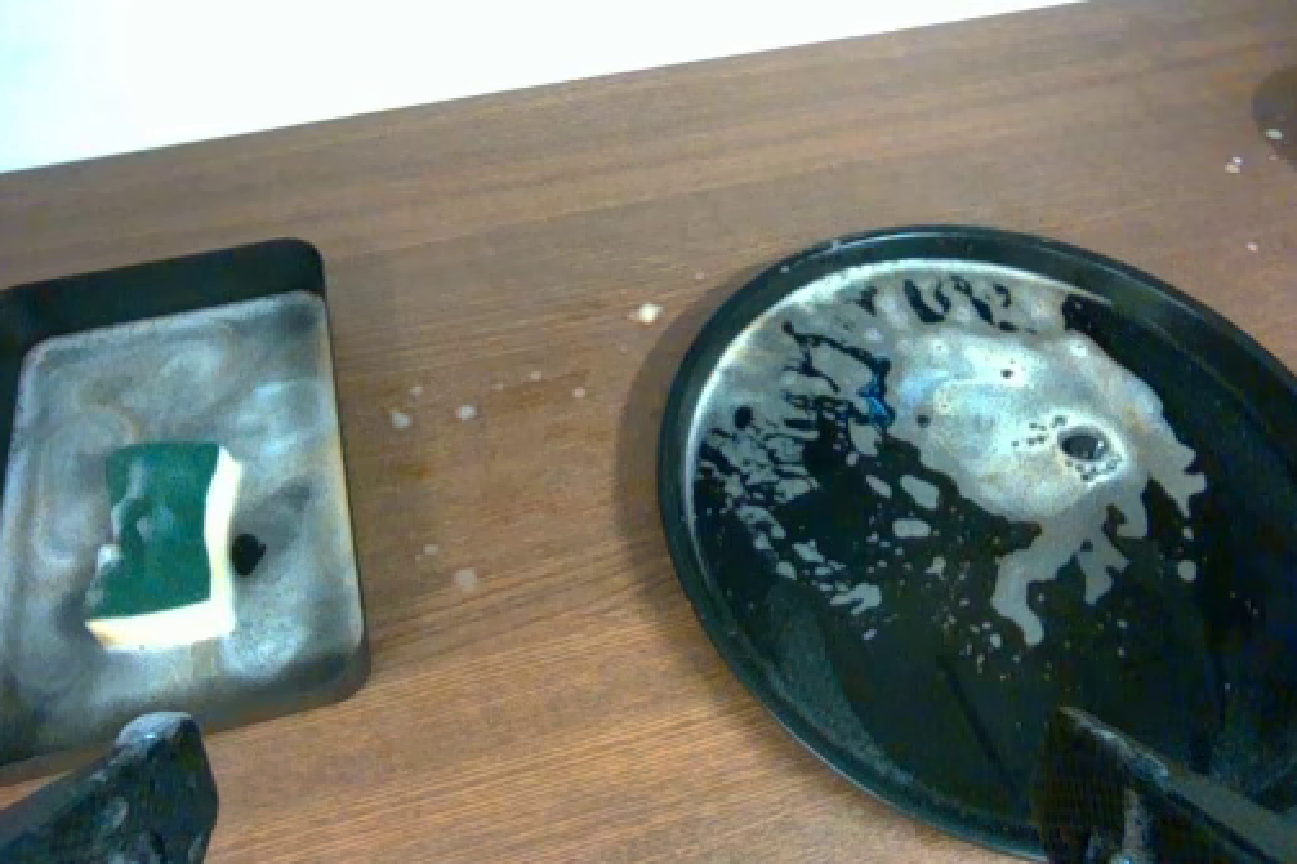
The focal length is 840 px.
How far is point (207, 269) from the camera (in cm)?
47.2
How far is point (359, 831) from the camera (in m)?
0.35
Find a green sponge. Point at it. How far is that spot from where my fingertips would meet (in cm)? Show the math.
Where the fingertips would meet: pixel (619, 762), depth: about 9.5 cm
Green sponge: pixel (158, 591), depth: about 36.4 cm
Forward = object depth - fingertip depth = 36.4 - 9.5 = 26.9 cm
Right of the fingertips: about -20.5 cm
Down from the fingertips: about 2.1 cm
Distance = sqrt(forward^2 + right^2 + down^2) = sqrt(26.9^2 + (-20.5)^2 + 2.1^2) = 33.9 cm
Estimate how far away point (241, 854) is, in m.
0.34
